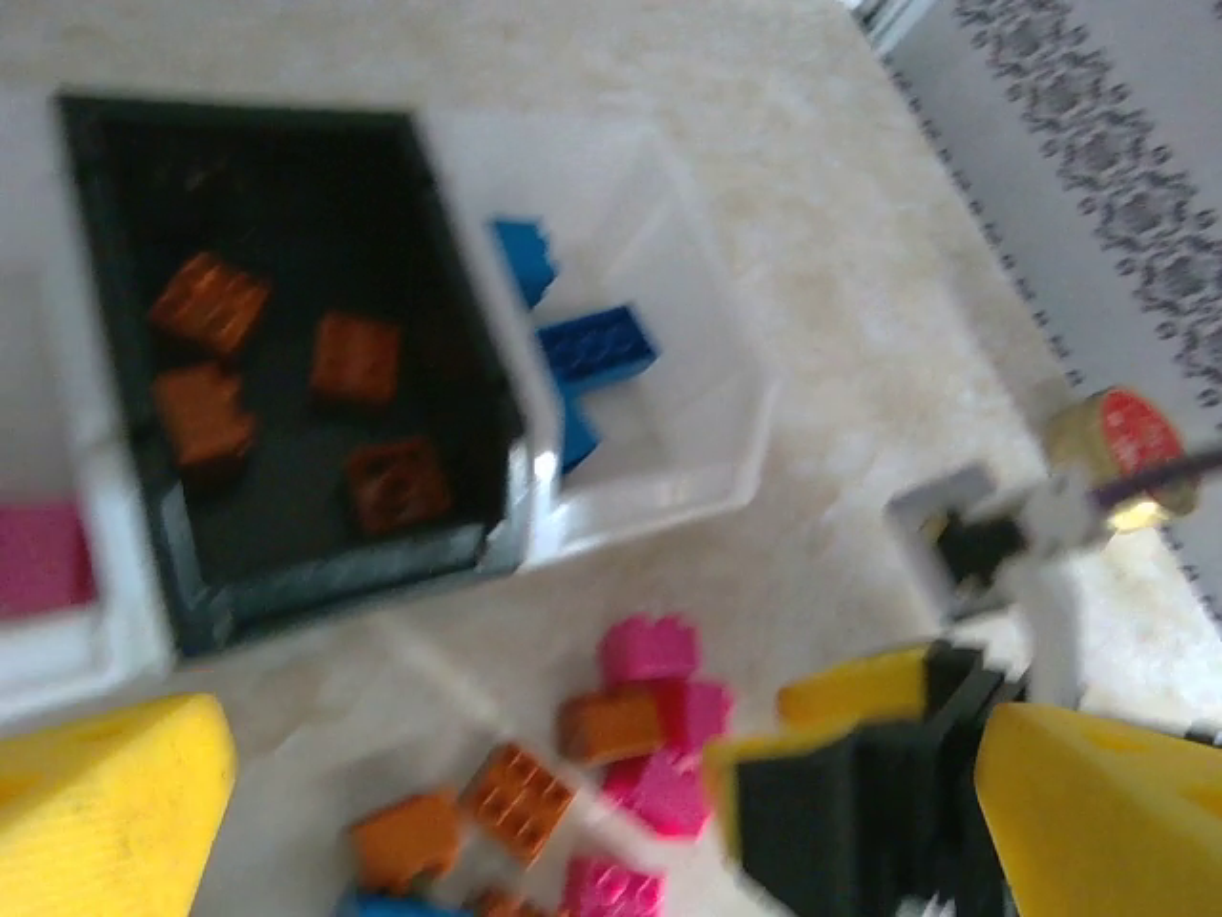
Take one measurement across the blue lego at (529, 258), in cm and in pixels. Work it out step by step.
True size ~ 3.6 cm
Edges: (513, 221), (544, 290)
Size in the image = sqrt((544 - 513)**2 + (290 - 221)**2) = 76 px
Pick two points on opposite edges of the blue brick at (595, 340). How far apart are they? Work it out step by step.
True size ~ 3.4 cm
Edges: (588, 316), (610, 383)
Size in the image = sqrt((610 - 588)**2 + (383 - 316)**2) = 71 px
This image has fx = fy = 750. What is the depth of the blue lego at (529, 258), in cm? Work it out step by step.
Distance from the camera = focal length * true size / size in the image = 750 * 3.6 / 76 = 35.5 cm
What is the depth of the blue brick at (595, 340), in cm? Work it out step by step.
Distance from the camera = focal length * true size / size in the image = 750 * 3.4 / 71 = 35.9 cm
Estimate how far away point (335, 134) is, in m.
0.279
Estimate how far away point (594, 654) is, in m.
0.322
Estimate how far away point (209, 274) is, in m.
0.290
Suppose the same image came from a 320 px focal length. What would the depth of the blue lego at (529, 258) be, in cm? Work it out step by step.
Distance from the camera = focal length * true size / size in the image = 320 * 3.6 / 76 = 15.2 cm
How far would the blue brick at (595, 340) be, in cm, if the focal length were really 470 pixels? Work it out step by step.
Distance from the camera = focal length * true size / size in the image = 470 * 3.4 / 71 = 22.5 cm
